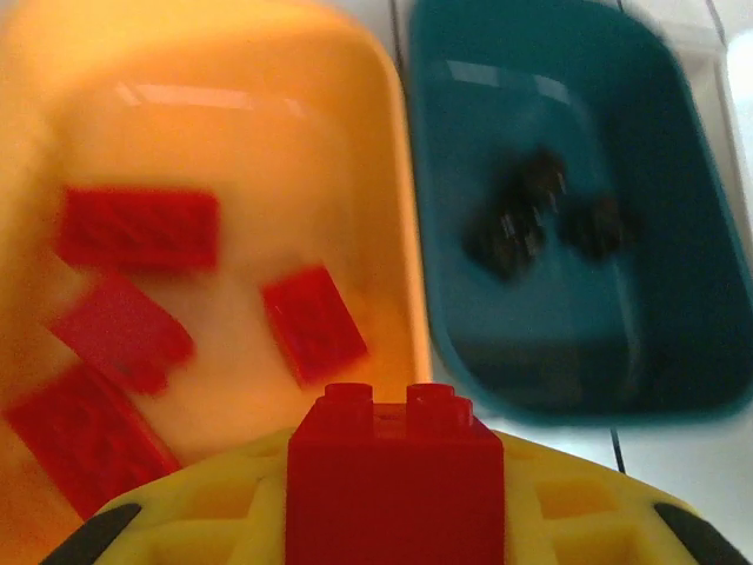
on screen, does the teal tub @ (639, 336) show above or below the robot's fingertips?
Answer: above
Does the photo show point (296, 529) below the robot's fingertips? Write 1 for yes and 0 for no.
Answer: 1
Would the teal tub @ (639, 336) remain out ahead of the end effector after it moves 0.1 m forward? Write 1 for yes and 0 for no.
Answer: 1
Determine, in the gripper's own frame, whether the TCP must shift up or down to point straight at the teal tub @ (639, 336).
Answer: down
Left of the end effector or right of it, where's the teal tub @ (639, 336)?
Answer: right
